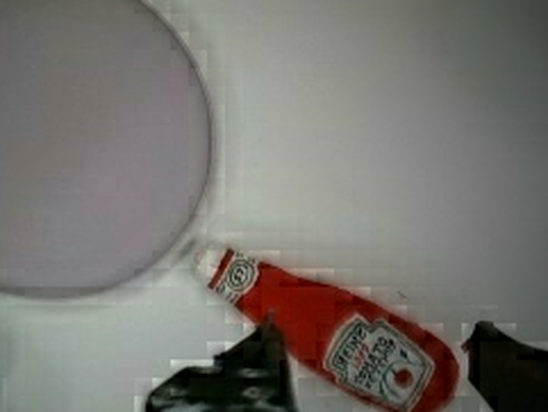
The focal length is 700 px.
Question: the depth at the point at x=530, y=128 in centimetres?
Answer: 56.2

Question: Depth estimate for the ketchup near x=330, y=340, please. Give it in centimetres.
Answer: 51.2

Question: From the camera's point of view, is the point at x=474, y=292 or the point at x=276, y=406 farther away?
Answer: point at x=474, y=292

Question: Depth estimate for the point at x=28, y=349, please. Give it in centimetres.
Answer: 52.9

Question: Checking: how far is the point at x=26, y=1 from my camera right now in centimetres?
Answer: 48.9

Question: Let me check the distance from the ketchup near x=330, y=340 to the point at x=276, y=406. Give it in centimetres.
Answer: 40.2

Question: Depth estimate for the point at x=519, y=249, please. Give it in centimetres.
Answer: 55.4

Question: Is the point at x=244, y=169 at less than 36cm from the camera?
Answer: no

